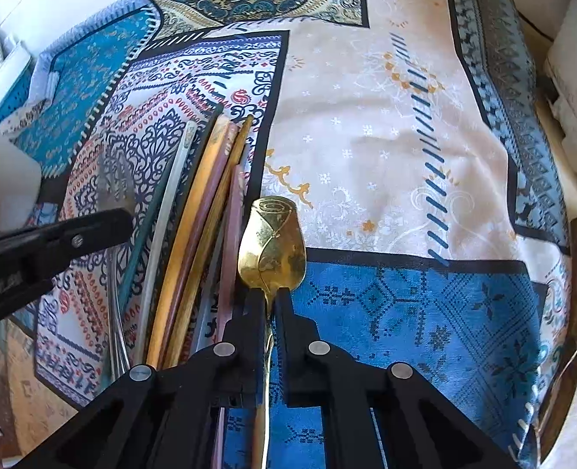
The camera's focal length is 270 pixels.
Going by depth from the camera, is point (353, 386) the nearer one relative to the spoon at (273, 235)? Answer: yep
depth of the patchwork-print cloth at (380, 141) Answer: roughly 14.6cm
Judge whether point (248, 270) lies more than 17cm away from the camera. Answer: nope
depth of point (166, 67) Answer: roughly 18.7cm
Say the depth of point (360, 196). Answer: roughly 13.8cm
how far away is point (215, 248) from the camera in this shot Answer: roughly 13.1cm
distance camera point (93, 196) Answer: roughly 15.7cm
